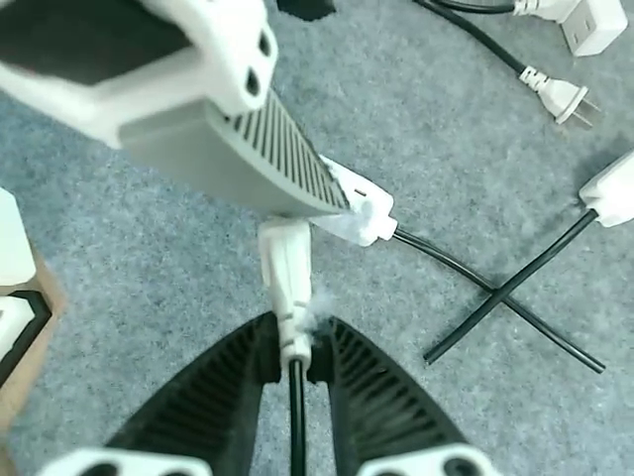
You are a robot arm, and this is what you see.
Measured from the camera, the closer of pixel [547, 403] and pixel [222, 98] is pixel [222, 98].
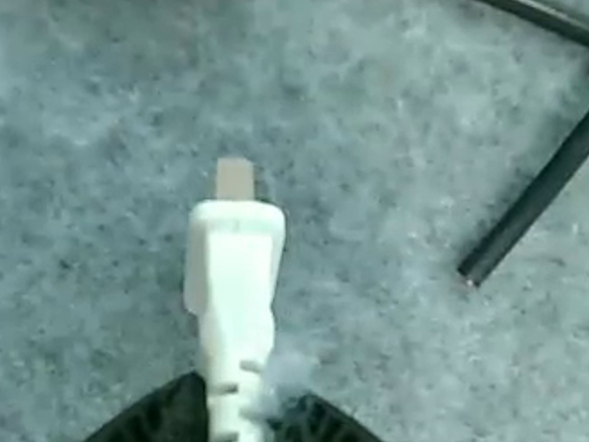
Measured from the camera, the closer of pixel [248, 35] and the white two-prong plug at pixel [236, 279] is the white two-prong plug at pixel [236, 279].
